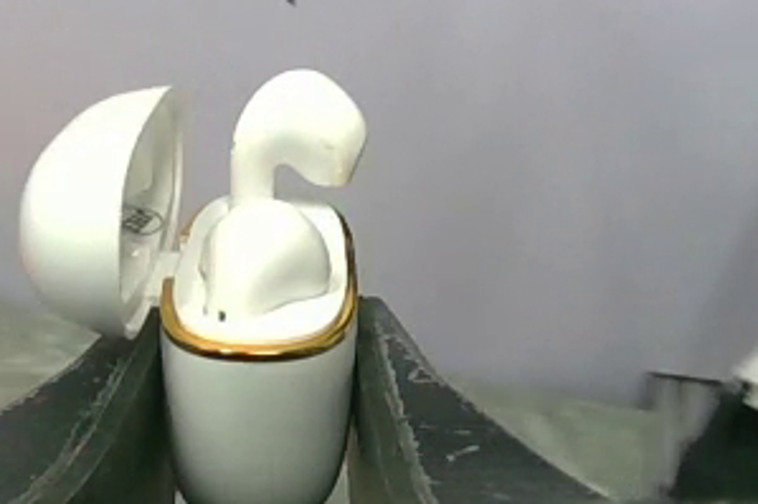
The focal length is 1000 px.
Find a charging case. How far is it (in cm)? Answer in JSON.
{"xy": [259, 388], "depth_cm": 10.8}
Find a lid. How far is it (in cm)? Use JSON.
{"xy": [102, 186], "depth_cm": 11.1}
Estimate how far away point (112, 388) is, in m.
0.104
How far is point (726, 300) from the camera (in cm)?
73.7
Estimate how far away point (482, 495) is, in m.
0.077
